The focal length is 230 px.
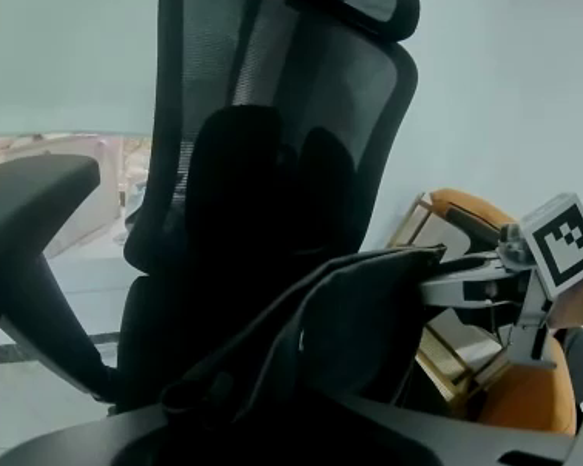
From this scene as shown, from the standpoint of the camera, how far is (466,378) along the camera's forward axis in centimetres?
92.7

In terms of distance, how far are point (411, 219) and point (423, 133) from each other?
38.1 cm

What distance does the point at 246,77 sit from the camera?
1.204ft

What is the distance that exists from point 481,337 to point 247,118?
4.860 feet

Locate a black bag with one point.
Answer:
(353, 321)

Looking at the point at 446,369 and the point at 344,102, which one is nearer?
the point at 344,102

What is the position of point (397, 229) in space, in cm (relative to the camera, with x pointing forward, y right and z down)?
(107.9, 50.1, -2.9)

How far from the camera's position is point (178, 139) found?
328 mm

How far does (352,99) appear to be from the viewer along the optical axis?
471 millimetres

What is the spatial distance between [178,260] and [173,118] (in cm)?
22.9

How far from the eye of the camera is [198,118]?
337 millimetres

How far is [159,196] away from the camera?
0.34m

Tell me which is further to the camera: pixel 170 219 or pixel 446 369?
pixel 446 369

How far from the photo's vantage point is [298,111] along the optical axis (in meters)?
0.42

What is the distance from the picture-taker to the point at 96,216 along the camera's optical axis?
0.56 m

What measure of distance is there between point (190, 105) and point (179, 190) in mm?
133

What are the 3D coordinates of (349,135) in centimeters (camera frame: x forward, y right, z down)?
(48.1, 12.0, -20.6)

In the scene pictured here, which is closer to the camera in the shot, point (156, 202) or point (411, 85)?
point (156, 202)
